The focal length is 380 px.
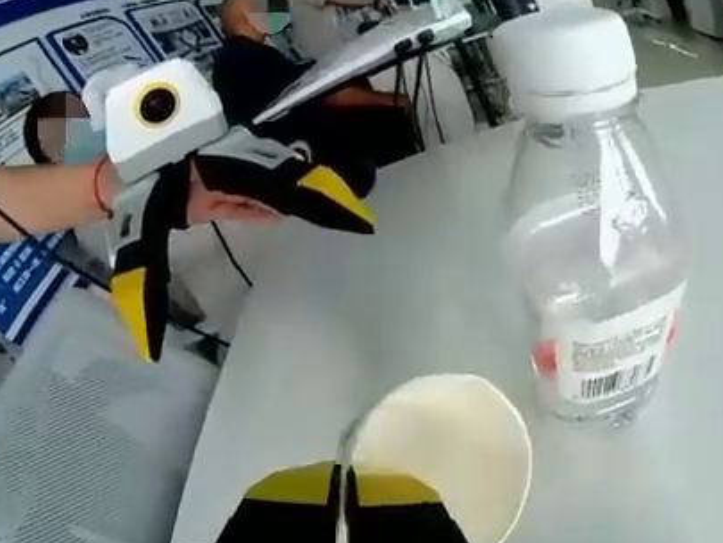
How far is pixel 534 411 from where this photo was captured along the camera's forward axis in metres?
0.175

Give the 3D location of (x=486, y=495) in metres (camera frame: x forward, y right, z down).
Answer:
(0.102, 0.042, 0.072)

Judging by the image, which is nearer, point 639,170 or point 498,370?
point 639,170

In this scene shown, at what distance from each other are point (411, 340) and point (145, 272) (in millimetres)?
172

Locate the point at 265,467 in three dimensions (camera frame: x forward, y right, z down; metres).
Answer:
(0.225, -0.065, 0.132)

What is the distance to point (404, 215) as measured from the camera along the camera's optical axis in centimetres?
36.7

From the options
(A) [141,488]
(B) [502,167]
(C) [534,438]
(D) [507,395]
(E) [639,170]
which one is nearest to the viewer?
(E) [639,170]

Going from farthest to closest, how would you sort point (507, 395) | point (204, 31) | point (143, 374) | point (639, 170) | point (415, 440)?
point (204, 31)
point (143, 374)
point (507, 395)
point (415, 440)
point (639, 170)

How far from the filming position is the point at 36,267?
41.82 inches

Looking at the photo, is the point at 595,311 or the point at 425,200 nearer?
the point at 595,311

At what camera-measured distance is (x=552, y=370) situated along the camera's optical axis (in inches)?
4.46

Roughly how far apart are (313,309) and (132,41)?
2.480 meters

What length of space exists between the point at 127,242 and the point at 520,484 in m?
0.230

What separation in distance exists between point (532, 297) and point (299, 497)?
0.274 feet

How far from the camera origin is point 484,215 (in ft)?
1.017

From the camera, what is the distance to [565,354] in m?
0.099

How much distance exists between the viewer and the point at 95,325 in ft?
0.968

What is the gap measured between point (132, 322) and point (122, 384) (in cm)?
19.2

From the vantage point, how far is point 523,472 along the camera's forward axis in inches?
4.16

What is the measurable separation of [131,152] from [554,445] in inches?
12.33

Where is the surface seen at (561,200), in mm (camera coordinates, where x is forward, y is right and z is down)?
(78, 47, -17)

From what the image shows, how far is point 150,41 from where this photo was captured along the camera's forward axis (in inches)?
74.27

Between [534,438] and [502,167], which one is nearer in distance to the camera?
[534,438]
